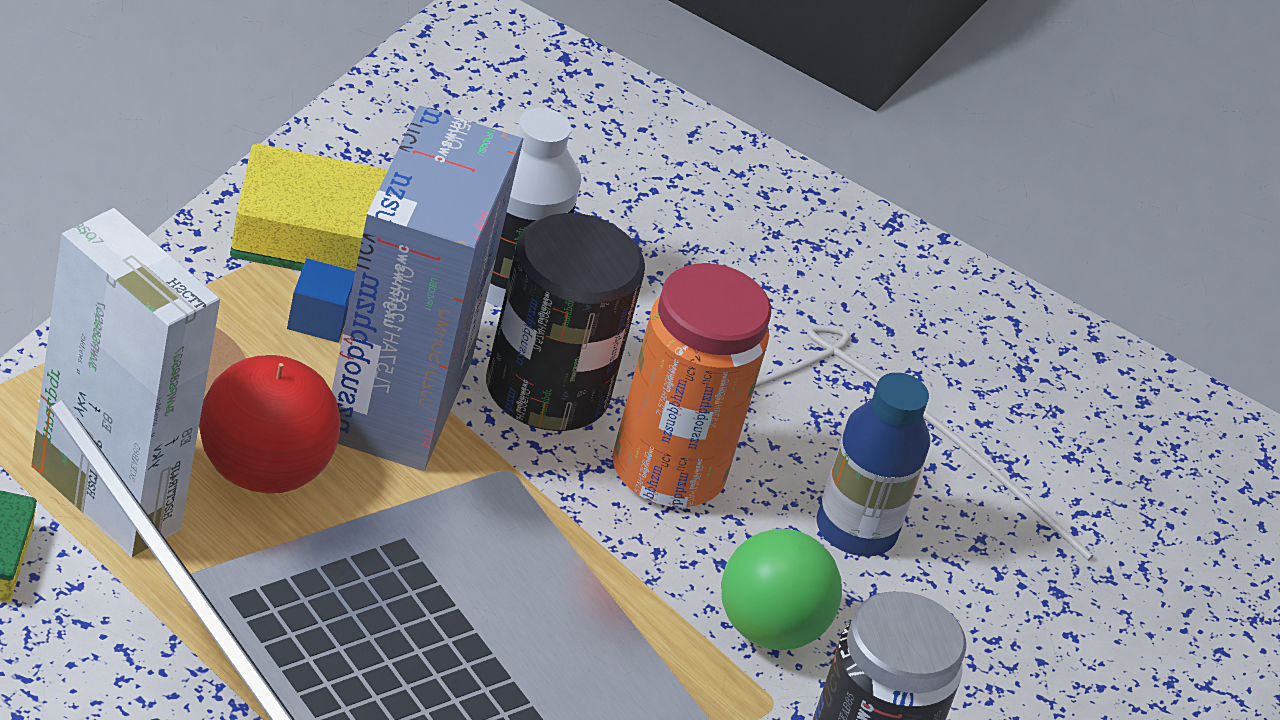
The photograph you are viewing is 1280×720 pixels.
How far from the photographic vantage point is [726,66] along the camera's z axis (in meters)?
3.617

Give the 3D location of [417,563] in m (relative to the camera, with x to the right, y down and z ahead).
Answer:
(-0.122, 0.111, 2.158)

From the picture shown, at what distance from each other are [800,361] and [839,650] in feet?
1.139

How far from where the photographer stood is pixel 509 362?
7.378 feet

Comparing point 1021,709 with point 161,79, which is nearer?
point 1021,709

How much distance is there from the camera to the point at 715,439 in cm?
220.7

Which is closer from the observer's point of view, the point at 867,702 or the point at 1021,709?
the point at 867,702

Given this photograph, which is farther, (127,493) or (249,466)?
(249,466)

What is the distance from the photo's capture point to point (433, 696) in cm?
209.0

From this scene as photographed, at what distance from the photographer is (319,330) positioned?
89.98 inches

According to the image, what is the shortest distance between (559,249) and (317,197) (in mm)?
180

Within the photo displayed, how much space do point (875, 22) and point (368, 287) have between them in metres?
1.473

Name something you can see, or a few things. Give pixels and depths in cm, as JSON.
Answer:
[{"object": "jar", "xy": [692, 385], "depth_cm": 217.5}]

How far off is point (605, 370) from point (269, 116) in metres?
1.248

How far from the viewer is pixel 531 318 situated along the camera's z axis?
2.218 metres

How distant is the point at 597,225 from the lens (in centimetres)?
224.2

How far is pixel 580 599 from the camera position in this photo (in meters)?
2.164

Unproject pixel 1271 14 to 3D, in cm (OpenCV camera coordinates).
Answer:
(61.6, -33.7, 384.4)
